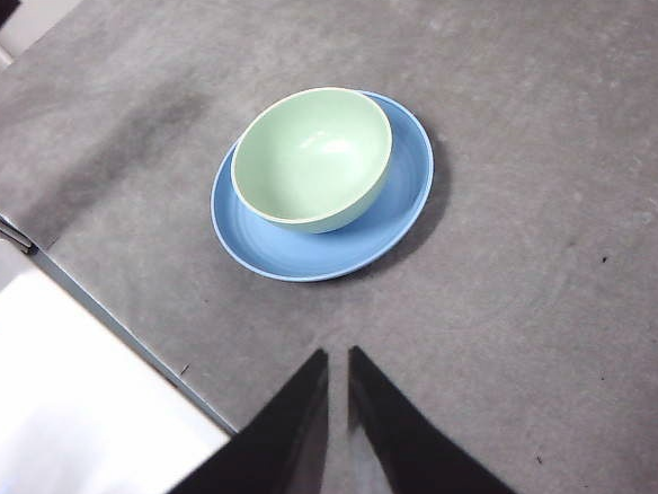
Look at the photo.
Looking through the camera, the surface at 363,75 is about twenty inches away.
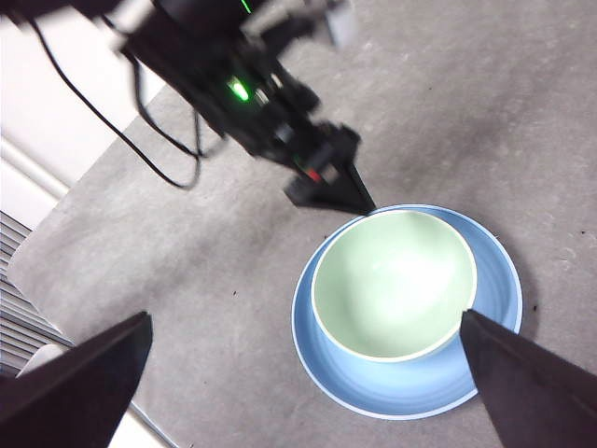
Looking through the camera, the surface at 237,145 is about twenty-five inches away.
